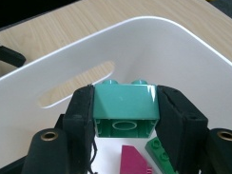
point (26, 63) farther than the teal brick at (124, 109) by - 24.6cm
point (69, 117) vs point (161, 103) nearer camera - Point (69, 117)
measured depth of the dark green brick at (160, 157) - 23.2cm
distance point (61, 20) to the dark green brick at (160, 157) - 31.0cm
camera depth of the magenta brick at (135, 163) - 21.9cm
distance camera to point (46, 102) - 30.2cm
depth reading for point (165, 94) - 9.4cm
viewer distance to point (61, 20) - 40.0cm
